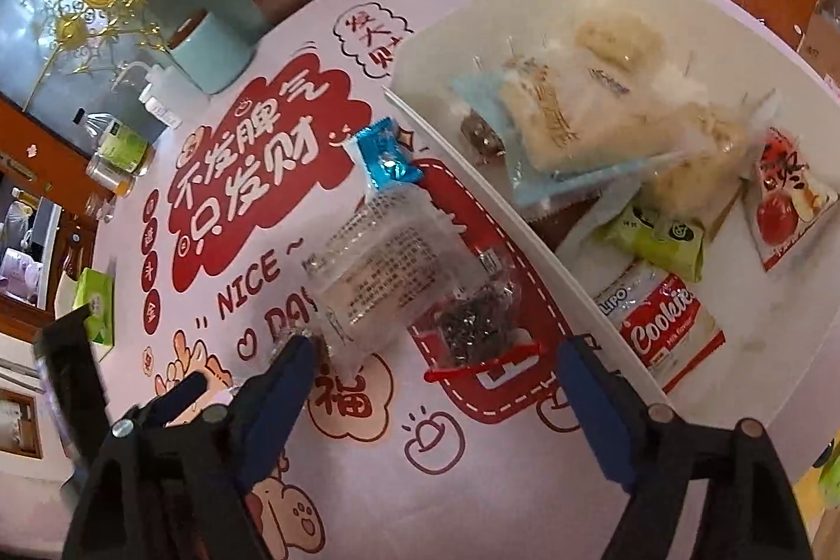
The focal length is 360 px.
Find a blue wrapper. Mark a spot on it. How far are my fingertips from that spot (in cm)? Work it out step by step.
Where the fingertips would meet: pixel (439, 340), depth ~ 12.9 cm
Blue wrapper: pixel (388, 165), depth ~ 27.2 cm
Forward = object depth - fingertip depth = 27.2 - 12.9 = 14.3 cm
Right of the fingertips ~ -3.8 cm
Down from the fingertips ~ -9.6 cm
Distance = sqrt(forward**2 + right**2 + down**2) = sqrt(14.3**2 + (-3.8)**2 + (-9.6)**2) = 17.6 cm
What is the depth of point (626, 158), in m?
0.17
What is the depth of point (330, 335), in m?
0.23
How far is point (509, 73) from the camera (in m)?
0.20
